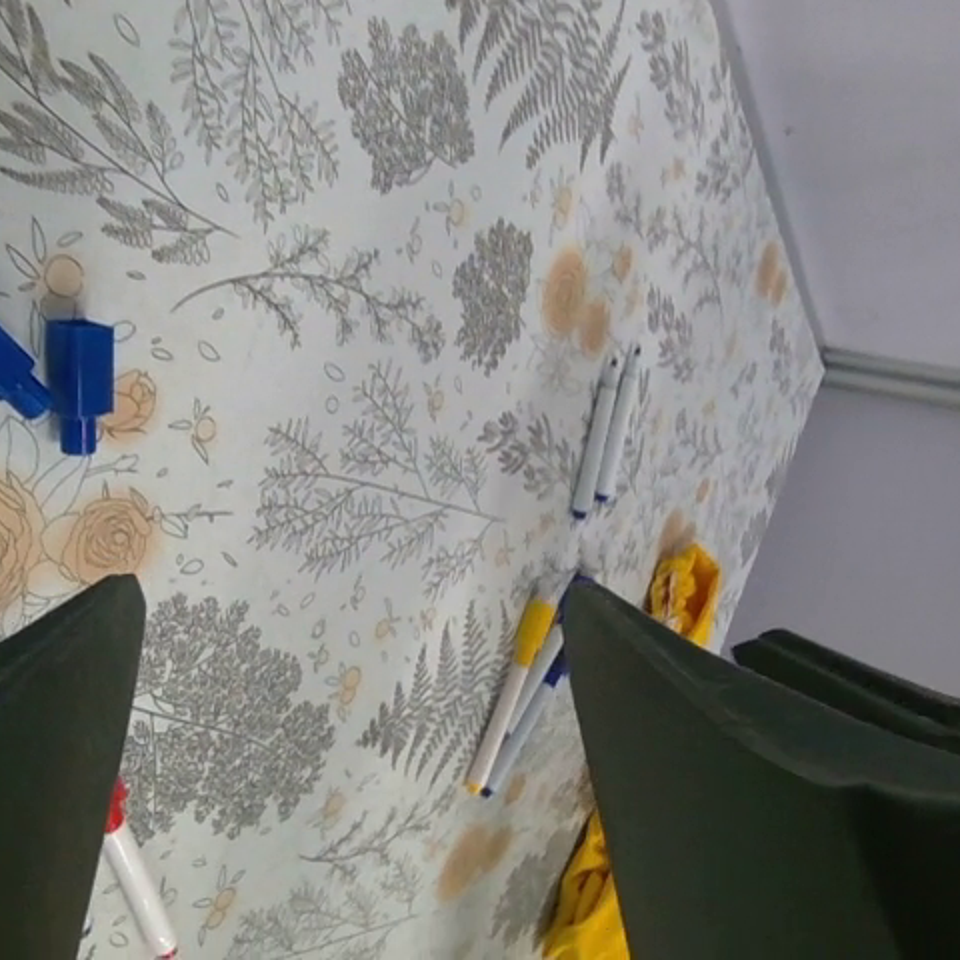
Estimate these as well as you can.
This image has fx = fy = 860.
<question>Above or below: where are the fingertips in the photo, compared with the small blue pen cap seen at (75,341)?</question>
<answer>Below</answer>
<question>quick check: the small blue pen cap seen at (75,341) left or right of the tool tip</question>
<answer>left</answer>
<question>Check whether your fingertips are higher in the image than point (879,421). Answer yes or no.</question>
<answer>No</answer>
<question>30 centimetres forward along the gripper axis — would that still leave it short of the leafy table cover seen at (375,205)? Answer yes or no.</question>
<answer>No</answer>
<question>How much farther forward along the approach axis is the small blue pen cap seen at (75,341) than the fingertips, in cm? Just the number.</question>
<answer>7.8</answer>
